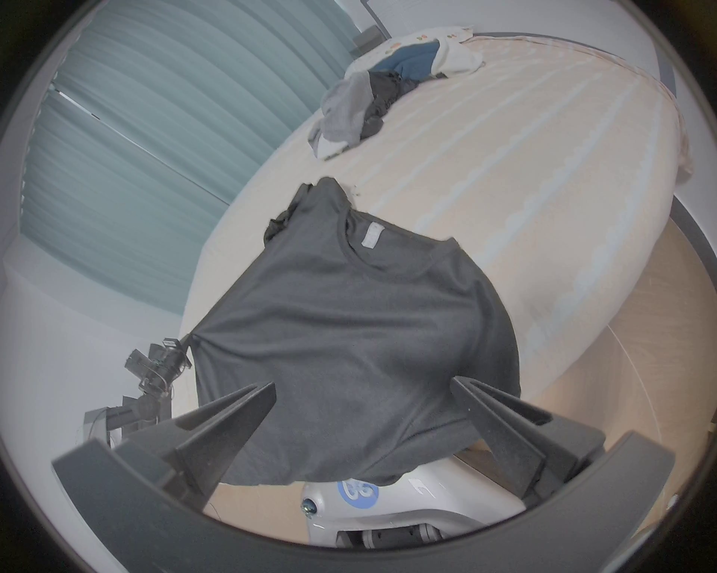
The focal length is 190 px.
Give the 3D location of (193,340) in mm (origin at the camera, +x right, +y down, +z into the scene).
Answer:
(-464, 150, 435)

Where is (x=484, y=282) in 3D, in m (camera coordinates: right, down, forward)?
(0.101, -0.003, 0.138)

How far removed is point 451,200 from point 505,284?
0.357 feet

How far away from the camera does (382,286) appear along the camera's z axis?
7.70 inches

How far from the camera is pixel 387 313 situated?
0.594ft

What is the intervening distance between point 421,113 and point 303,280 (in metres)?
0.381

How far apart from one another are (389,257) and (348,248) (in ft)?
0.203

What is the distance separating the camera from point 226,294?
0.437m

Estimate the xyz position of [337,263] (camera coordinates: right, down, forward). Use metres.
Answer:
(-0.025, -0.029, 0.242)

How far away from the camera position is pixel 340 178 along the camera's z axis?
1.100 feet

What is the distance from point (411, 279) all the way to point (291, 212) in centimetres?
29.3

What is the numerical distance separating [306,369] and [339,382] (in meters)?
0.050

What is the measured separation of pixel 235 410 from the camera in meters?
0.058

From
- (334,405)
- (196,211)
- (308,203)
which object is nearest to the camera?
(334,405)

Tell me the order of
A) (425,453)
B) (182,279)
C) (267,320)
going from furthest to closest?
(182,279)
(267,320)
(425,453)

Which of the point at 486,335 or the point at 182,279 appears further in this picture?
the point at 182,279

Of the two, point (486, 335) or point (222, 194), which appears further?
point (222, 194)

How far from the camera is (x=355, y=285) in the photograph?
214 millimetres

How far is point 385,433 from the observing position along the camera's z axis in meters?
0.139

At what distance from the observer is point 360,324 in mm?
192

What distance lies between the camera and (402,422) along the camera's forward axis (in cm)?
13.6

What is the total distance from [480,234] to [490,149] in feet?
0.434

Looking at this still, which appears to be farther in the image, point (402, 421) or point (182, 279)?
point (182, 279)
